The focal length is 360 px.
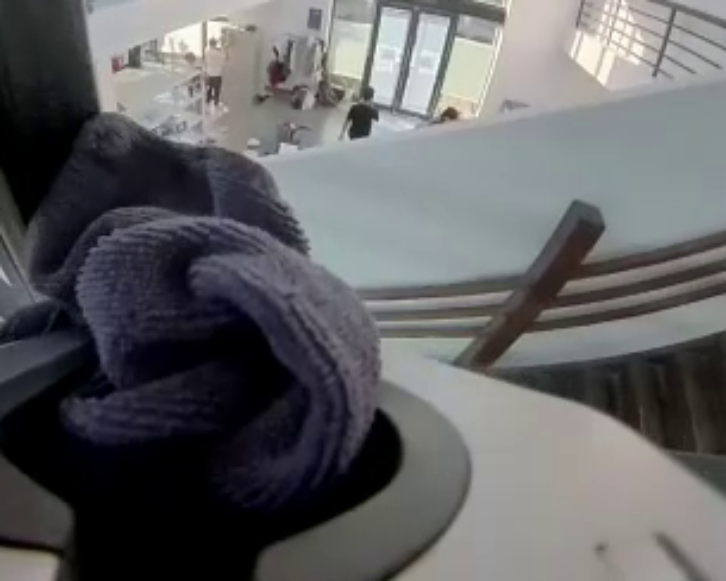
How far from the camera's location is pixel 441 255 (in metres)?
1.580

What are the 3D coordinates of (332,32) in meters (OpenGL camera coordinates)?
(-0.192, 4.092, -4.942)

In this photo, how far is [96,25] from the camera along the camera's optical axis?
155.1 cm

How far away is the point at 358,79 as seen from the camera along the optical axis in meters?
5.555

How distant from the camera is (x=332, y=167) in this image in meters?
1.377

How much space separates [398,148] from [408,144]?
1.52 inches

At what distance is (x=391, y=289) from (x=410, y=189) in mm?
529

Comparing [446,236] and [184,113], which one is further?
[184,113]

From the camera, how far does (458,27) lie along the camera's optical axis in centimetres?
474.4

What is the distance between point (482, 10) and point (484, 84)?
114.1cm

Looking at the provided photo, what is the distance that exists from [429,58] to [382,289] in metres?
5.009

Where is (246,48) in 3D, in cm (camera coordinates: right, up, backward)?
(-168.5, 395.7, -482.4)

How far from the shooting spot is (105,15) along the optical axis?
1.589 metres

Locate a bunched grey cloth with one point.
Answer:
(215, 317)

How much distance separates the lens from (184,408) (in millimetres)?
110

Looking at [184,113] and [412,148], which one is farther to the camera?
[184,113]

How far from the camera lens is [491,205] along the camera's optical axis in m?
1.371

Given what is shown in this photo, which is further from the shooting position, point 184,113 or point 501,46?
point 501,46
